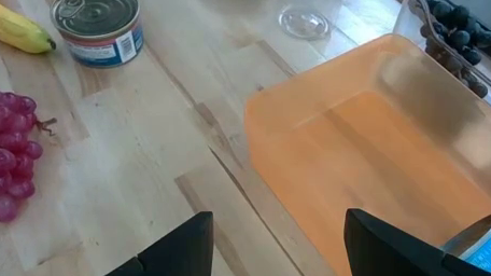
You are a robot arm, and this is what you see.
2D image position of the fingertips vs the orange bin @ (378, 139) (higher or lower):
Lower.
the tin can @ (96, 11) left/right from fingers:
17.0 cm to the left.
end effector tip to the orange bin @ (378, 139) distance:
27.2 cm.
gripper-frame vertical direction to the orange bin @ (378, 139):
Down.
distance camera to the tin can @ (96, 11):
35.2 cm.
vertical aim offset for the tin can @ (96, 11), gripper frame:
8.1 cm up.
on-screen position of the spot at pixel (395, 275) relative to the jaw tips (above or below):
Below.
